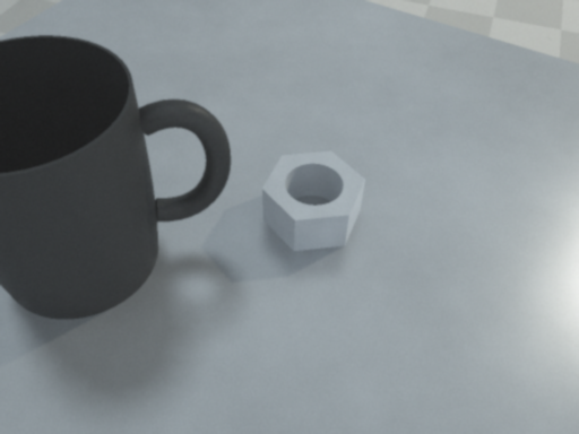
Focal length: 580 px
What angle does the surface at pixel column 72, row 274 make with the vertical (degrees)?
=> Approx. 4 degrees.
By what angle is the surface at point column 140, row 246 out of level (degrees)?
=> Approx. 85 degrees.
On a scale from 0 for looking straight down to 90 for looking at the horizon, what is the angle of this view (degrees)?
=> Approx. 41 degrees.
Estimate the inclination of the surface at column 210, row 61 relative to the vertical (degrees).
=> Approx. 90 degrees.
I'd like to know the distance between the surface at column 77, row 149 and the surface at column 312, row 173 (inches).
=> Approx. 4 inches.
